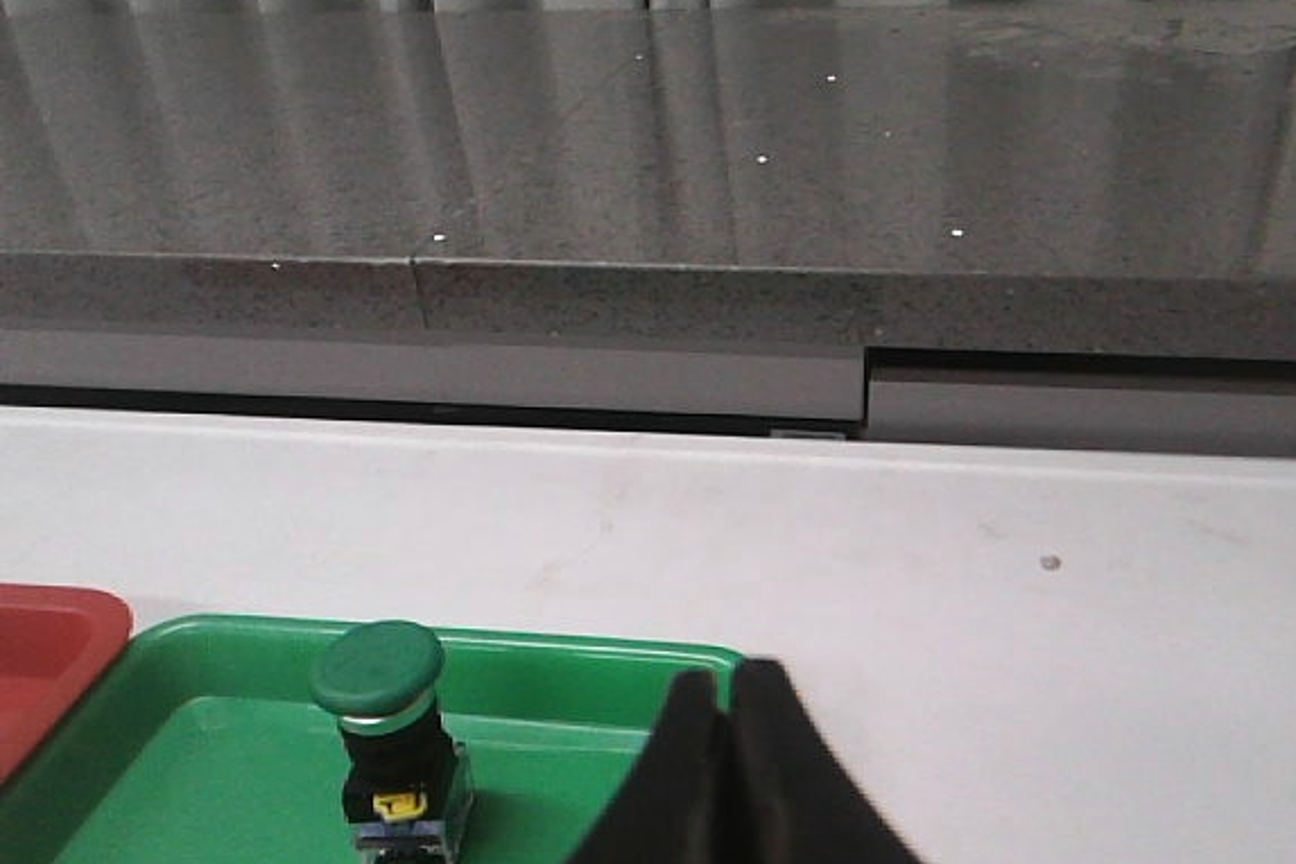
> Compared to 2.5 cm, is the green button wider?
yes
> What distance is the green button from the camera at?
32.8 cm
